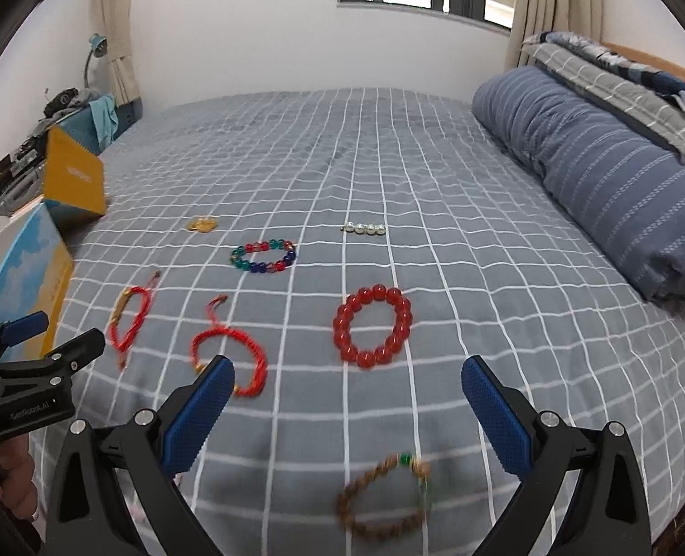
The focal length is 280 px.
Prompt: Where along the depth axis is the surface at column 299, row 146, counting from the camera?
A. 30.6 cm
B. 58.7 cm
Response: B

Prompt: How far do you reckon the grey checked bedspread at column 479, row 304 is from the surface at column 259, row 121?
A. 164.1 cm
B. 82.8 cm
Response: B

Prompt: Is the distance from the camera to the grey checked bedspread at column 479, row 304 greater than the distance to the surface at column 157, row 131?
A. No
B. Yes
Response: A

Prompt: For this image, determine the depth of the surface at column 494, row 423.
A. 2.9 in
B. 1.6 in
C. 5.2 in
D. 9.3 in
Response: A

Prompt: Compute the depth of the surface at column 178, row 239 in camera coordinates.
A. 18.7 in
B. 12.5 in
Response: B

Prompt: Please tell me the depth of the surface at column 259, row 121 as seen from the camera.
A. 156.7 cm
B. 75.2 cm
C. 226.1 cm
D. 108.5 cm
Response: B

